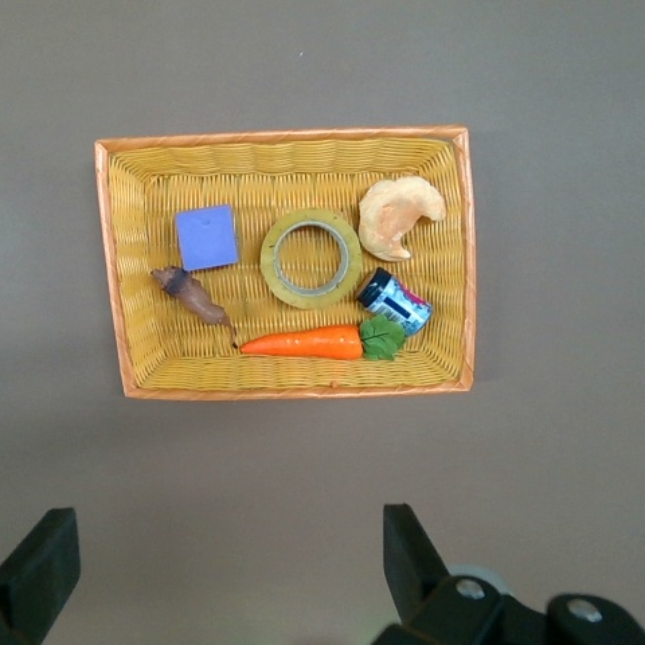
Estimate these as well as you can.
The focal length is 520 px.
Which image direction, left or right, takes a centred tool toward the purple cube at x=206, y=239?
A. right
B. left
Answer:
B
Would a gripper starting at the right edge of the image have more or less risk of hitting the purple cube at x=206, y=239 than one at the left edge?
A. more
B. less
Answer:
B
